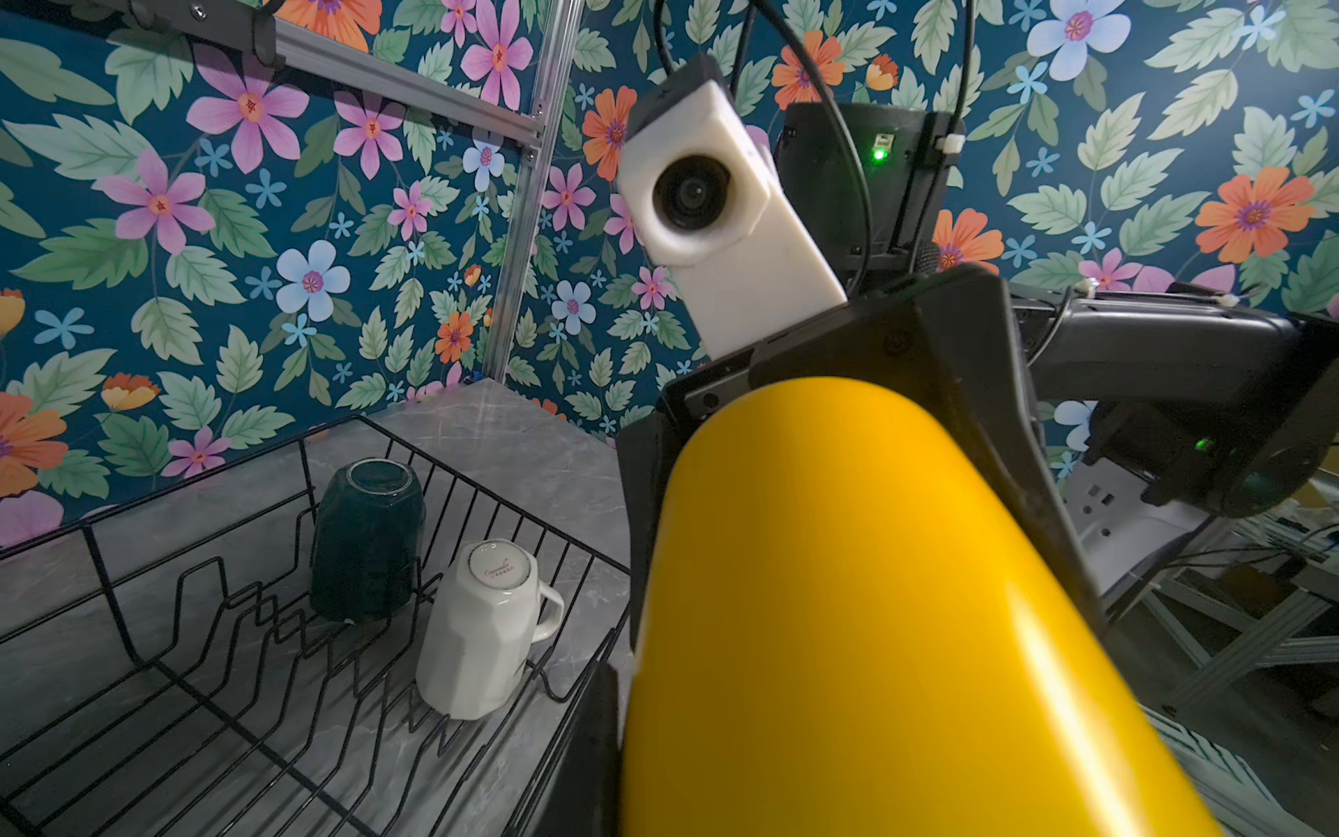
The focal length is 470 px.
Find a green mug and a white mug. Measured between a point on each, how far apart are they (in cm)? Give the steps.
Green mug: pixel (369, 515), depth ≈ 36.3 cm
White mug: pixel (490, 591), depth ≈ 33.1 cm
Gap across the image ≈ 11.3 cm
Depth gap = 36.3 - 33.1 = 3.2 cm
Distance = √(gap across the image² + depth gap²) = √(11.3² + 3.2²) = 11.7 cm
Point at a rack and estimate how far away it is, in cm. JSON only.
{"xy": [202, 710], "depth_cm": 32.9}
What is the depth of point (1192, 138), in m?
0.523
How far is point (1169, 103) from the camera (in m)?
0.521
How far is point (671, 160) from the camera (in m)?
0.125
